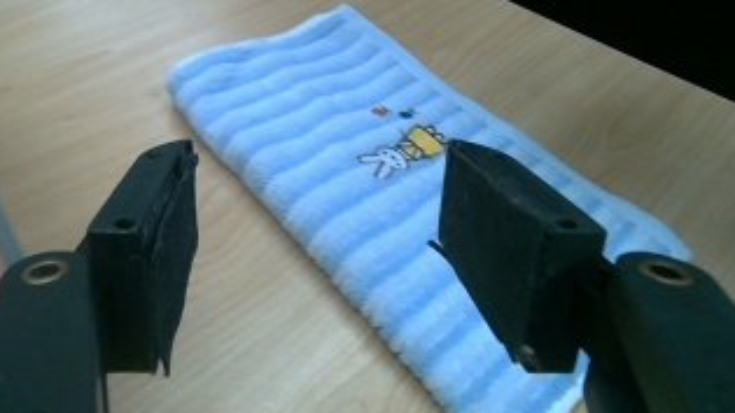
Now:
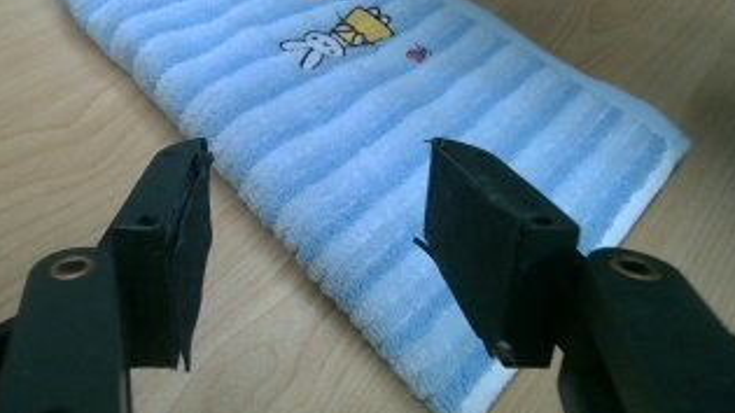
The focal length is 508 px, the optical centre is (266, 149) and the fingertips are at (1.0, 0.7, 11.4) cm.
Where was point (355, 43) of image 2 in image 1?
[416, 157]
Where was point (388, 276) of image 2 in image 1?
[453, 351]
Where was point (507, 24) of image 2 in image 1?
[538, 144]
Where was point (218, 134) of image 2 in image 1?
[317, 232]
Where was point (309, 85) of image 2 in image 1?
[383, 193]
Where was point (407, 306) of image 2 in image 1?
[468, 375]
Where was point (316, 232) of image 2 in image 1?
[396, 313]
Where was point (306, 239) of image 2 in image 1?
[388, 318]
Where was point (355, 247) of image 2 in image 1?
[426, 327]
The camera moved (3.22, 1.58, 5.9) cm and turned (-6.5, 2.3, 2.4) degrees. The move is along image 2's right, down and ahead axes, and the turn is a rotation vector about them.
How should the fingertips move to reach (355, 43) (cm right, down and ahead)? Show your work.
In image 1: (416, 157)
Lens distortion: small
With the camera's turn undone = (416, 157) rotated by (6.5, -2.3, -2.4) degrees = (394, 94)
Parallax in y = 94 − 43 = 51 px
Pixels from centre = 94 − 149 = -55 px
Depth = (focal length × move down − pixels from centre × move ahead) ÷ parallax = (508 × 1.58 − (-55) × 5.9) ÷ 51 = (802.64 − (-324.5)) ÷ 51 = 1127.14 ÷ 51 = 22.1 cm
Right of the camera = (x − centre x) × depth ÷ focal length = (355 − 266) × 22.1 ÷ 508 = 3.9 cm
Down from the camera = (y − centre y) × depth ÷ focal length = (43 − 149) × 22.1 ÷ 508 = -4.6 cm
Offset = (right, down, depth) − fingertips = (3.9, -4.6, 22.1) − (1.0, 0.7, 11.4) = (2.9, -5.3, 10.7) cm
Would closing now pinch that exact spot? no
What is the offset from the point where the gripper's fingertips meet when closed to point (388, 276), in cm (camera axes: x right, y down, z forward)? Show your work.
In image 1: (453, 351)
Lens distortion: small
With the camera's turn undone = (453, 351) rotated by (6.5, -2.3, -2.4) degrees = (431, 278)
Parallax in x = 431 − 388 = 43 px
Pixels from centre = 431 − 266 = 165 px
Depth = (focal length × move right − pixels from centre × move ahead) ÷ parallax = (508 × 3.22 − 165 × 5.9) ÷ 43 = (1635.76 − 973.5) ÷ 43 = 662.26 ÷ 43 = 15.4 cm
Right of the camera = (x − centre x) × depth ÷ focal length = (388 − 266) × 15.4 ÷ 508 = 3.7 cm
Down from the camera = (y − centre y) × depth ÷ focal length = (276 − 149) × 15.4 ÷ 508 = 3.9 cm
Offset = (right, down, depth) − fingertips = (3.7, 3.9, 15.4) − (1.0, 0.7, 11.4) = (2.7, 3.2, 4.0) cm
Would closing now pinch that exact spot? no
